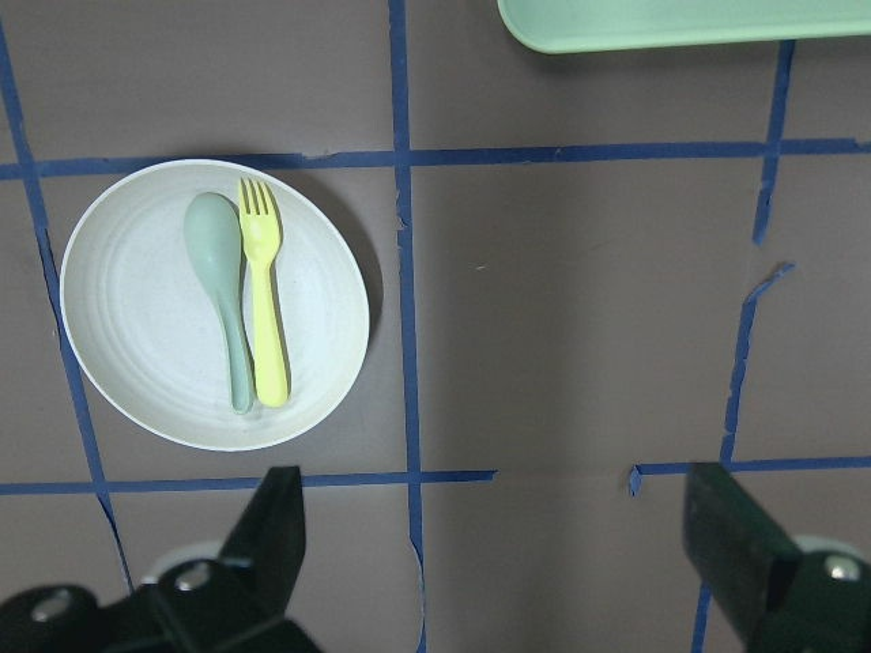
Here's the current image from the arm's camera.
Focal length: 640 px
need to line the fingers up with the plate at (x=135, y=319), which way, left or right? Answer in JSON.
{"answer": "left"}

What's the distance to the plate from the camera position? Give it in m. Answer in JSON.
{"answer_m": 0.436}

